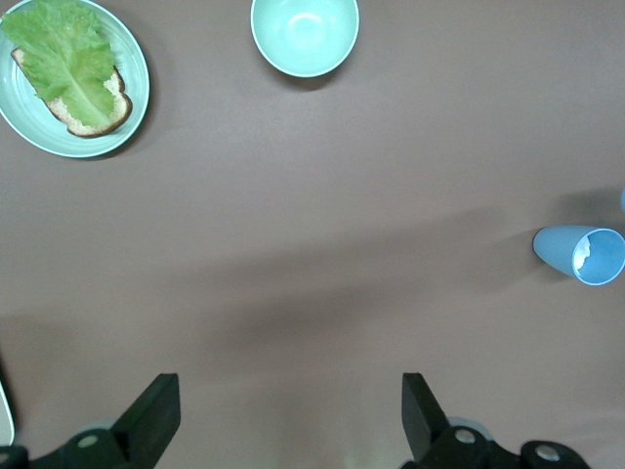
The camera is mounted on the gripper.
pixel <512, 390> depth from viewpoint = 26 inches
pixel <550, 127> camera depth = 23 inches
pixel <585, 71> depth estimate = 22 inches
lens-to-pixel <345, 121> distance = 22 inches
